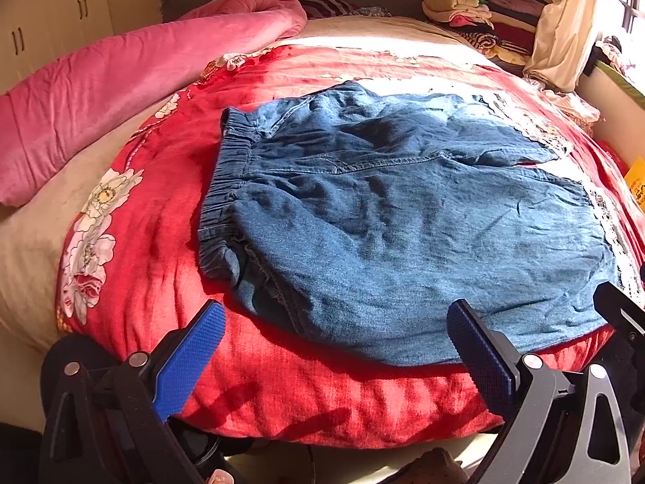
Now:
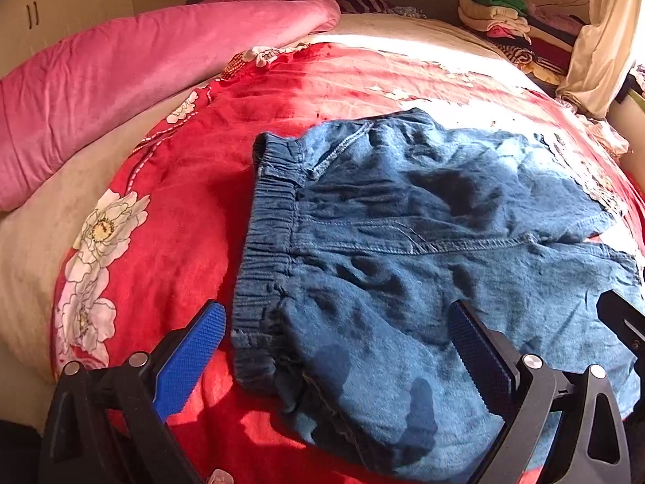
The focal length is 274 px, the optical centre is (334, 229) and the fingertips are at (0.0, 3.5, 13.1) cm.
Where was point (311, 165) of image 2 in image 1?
[264, 129]
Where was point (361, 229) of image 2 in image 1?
[297, 162]
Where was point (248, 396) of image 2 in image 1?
[208, 280]
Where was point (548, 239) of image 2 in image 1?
[463, 157]
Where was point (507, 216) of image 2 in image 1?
[422, 143]
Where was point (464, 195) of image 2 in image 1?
[384, 134]
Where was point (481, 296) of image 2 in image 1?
[393, 196]
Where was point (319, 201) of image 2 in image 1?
[267, 148]
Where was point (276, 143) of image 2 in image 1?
[236, 113]
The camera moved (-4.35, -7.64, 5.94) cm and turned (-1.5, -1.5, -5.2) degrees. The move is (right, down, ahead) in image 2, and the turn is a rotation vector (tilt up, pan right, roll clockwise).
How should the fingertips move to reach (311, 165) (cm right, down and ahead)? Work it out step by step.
Same point in image 1: (264, 129)
Lens distortion: too large to triangulate
Depth by eye ≈ 24.4 cm
Right of the camera = (x - centre x) · depth / focal length = (311 - 334) · 24.4 / 274 = -2.0 cm
Down from the camera = (y - centre y) · depth / focal length = (165 - 229) · 24.4 / 274 = -5.7 cm
Offset = (right, down, depth) - fingertips = (-2.0, -5.7, 24.4) - (0.0, 3.5, 13.1) = (-2.0, -9.2, 11.3) cm
Between the fingers? no
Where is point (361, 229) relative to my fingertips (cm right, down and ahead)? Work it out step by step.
Same point in image 1: (297, 162)
Lens distortion: small
Corrected for the turn = (297, 162) rotated by (1.5, 1.5, 5.2) degrees = (311, 152)
Parallax in y = 152 - 229 = -77 px
Pixels from centre = 152 - 229 = -77 px
Depth = (focal length · move down - pixels from centre · move ahead) / parallax = (274 · (-7.64) - (-77) · 5.94) / (-77) = (-2093.36 - (-457.38)) / (-77) = -1635.98 / (-77) = 21.2 cm
Right of the camera = (x - centre x) · depth / focal length = (361 - 334) · 21.2 / 274 = 2.1 cm
Down from the camera = (y - centre y) · depth / focal length = (229 - 229) · 21.2 / 274 = 0.0 cm
Offset = (right, down, depth) - fingertips = (2.1, 0.0, 21.2) - (0.0, 3.5, 13.1) = (2.1, -3.5, 8.1) cm
Between the fingers? no
